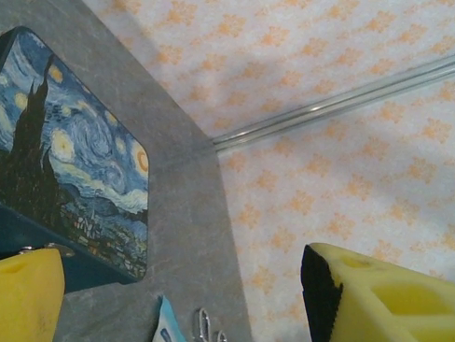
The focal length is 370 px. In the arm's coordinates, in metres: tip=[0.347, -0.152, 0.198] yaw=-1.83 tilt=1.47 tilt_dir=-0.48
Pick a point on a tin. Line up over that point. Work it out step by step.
Tin: pixel (46, 155)
Spot straight below the gripper: left of the picture
Gap right in the picture ≈ 0.026 m
Gap up in the picture ≈ 0.112 m
Picture right, in the arm's axes = (cos(yaw), sin(yaw)) = (cos(-1.83), sin(-1.83)) = (-0.256, -0.967)
Picture up, in the arm's axes = (-sin(yaw), cos(yaw)) = (0.967, -0.256)
Move = gap right × picture right + gap up × picture up = 0.026 × (-0.256, -0.967) + 0.112 × (0.967, -0.256) = (0.102, -0.054) m
New position = tip + move = (0.347, -0.152) + (0.102, -0.054) = (0.449, -0.206) m
Distance to move = √(0.102² + (-0.054)²) = 0.115 m
Already lined up (within 0.02 m)? 0.115 ≥ 0.02, so no
